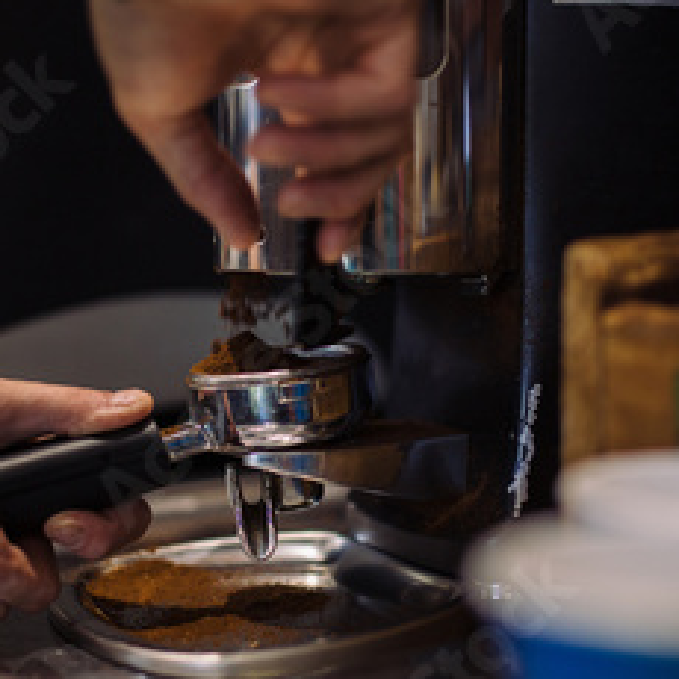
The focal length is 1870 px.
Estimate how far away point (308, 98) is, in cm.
55.8
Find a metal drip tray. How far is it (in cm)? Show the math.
Location: (255, 609)
Edges: (51, 612), (459, 606)
Span in the image = √((459 - 51)² + (612 - 606)²) = 408 px
Real span ≈ 13.9 cm
Distance = focal length · real span / span in the image = 1870 · 13.9 / 408 = 63.7 cm
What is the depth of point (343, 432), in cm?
62.9
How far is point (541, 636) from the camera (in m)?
0.37
